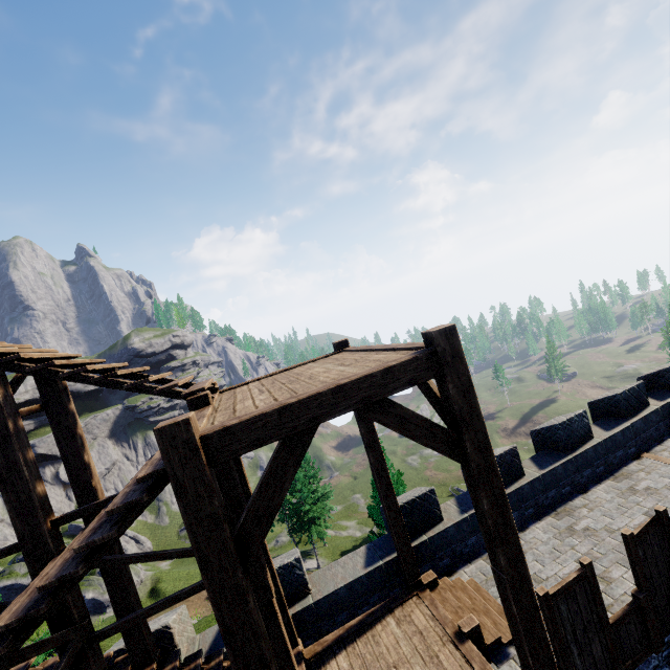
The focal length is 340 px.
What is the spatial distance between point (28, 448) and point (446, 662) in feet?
25.4

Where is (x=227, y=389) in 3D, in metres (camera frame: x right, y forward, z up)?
(-2.16, 6.74, -1.11)

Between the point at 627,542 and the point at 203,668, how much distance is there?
8.05 metres

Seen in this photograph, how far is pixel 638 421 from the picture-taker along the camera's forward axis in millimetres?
11242

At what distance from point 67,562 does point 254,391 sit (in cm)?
285

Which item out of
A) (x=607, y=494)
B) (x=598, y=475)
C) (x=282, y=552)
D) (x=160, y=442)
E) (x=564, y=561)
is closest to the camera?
(x=160, y=442)

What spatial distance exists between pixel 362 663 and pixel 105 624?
30353 millimetres

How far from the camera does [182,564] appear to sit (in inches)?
2105

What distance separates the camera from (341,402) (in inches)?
137

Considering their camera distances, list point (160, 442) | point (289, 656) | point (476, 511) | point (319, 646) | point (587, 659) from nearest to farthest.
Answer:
1. point (160, 442)
2. point (476, 511)
3. point (289, 656)
4. point (587, 659)
5. point (319, 646)

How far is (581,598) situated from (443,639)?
2.66 metres

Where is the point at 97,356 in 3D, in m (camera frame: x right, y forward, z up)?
(-55.96, 79.06, -5.06)

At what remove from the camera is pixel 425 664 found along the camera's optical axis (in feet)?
20.2

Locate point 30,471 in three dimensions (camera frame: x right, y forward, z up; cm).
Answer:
(-401, 442, -180)

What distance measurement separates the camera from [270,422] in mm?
3264

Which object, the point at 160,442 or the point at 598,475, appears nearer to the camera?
the point at 160,442

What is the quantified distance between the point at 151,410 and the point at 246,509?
84385 mm

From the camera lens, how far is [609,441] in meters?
10.8

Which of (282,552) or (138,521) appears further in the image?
(138,521)

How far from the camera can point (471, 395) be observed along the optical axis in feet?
12.7

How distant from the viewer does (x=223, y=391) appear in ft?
22.0

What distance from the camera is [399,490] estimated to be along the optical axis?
55.0 feet
